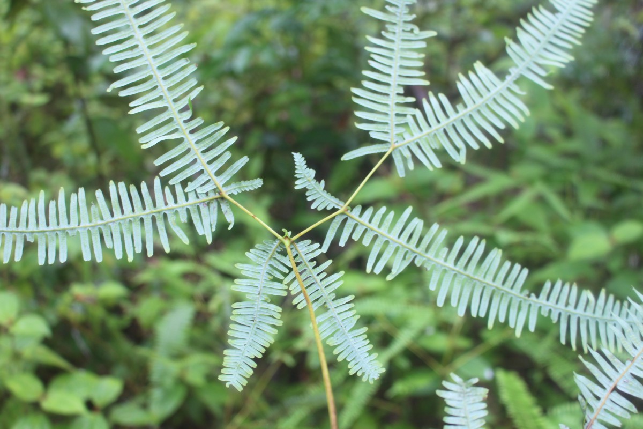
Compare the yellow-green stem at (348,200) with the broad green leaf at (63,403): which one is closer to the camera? the yellow-green stem
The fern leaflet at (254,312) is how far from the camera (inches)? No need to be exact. ~14 in
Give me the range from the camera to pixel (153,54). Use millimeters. ~350 mm
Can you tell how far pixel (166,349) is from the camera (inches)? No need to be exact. ~29 in
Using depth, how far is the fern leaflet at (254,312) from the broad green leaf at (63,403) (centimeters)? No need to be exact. ~35 cm
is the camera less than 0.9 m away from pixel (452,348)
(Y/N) Y
